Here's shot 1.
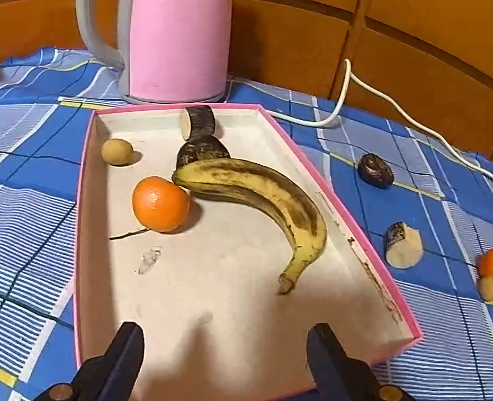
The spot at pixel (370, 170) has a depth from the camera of 34 centimetres.
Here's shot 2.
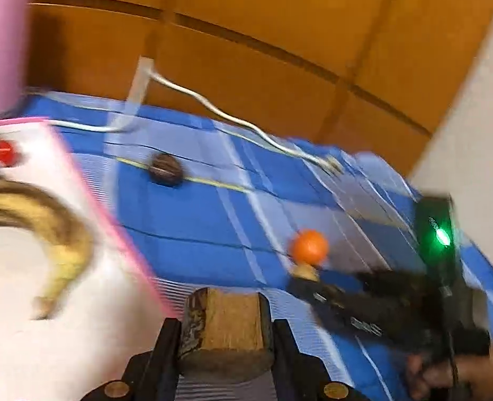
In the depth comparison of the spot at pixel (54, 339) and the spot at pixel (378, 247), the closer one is the spot at pixel (54, 339).
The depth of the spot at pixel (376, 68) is 63 centimetres.
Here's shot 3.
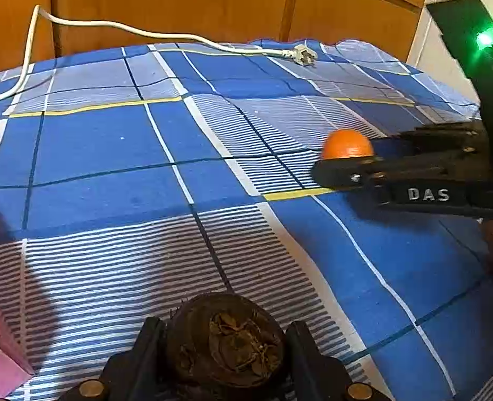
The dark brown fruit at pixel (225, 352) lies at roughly 9 centimetres from the camera.
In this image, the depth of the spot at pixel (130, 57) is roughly 38 centimetres.
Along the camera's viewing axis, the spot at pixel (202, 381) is 9 centimetres out.
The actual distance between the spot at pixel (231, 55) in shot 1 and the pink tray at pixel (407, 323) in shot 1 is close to 49 centimetres.
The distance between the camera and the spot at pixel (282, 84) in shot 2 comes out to 60 centimetres.
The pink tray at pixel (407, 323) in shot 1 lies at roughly 17 centimetres from the camera.
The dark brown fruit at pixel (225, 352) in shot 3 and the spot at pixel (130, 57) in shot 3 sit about 40 centimetres from each other.
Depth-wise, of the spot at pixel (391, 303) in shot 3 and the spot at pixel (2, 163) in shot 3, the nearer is the spot at pixel (391, 303) in shot 3.
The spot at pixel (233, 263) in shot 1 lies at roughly 22 centimetres from the camera.
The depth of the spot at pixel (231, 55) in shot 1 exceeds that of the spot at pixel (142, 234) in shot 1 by 30 centimetres.
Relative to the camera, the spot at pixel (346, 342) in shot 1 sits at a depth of 18 centimetres.
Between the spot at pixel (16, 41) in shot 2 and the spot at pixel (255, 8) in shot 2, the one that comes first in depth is the spot at pixel (16, 41) in shot 2.
